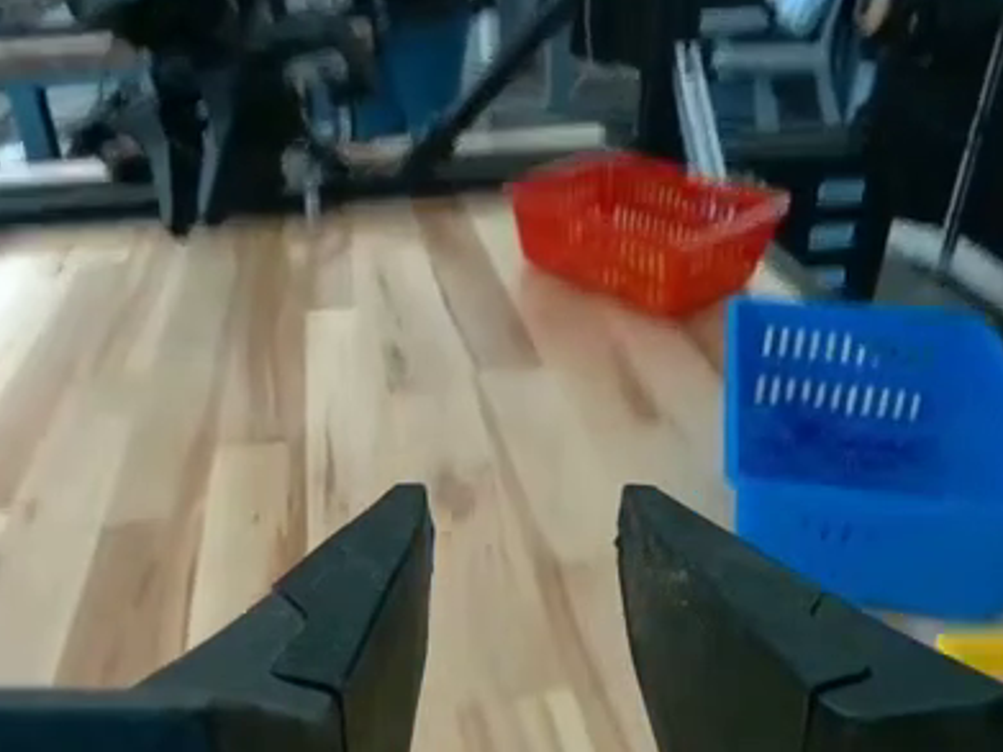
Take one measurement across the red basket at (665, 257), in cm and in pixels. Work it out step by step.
Physical size ~ 16.0 cm
Opposite edges: (514, 202), (756, 261)
Apparent size = sqrt((756 - 514)**2 + (261 - 202)**2) = 249 px
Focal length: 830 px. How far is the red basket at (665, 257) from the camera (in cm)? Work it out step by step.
Depth = focal length * physical size / apparent size = 830 * 16.0 / 249 = 53.3 cm
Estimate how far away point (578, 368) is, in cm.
46.2
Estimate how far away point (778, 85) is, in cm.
199.7
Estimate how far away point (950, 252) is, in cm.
272.5
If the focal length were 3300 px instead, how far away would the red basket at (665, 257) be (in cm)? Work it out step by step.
Depth = focal length * physical size / apparent size = 3300 * 16.0 / 249 = 212.0 cm
